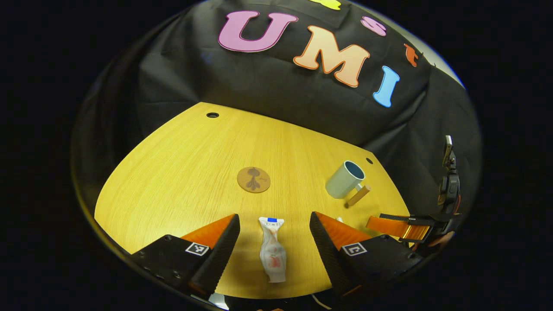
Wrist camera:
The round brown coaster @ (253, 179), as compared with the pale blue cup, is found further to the left in the image.
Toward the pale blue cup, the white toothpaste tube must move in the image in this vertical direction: up.
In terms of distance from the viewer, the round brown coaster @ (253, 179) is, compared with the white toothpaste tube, farther.
